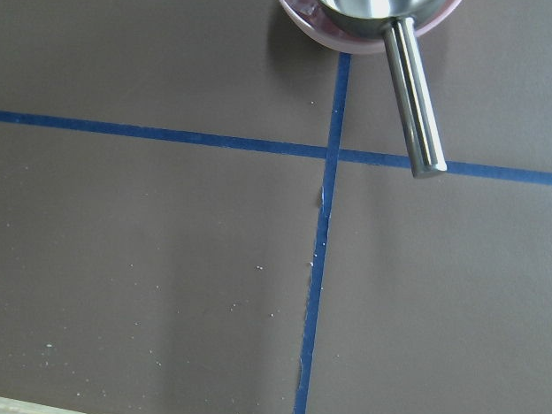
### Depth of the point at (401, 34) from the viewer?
0.268 metres

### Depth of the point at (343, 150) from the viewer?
0.360 metres

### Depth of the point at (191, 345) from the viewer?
0.370 metres

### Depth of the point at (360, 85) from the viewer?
0.360 metres

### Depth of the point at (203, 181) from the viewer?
0.372 metres

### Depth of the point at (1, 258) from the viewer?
0.388 metres

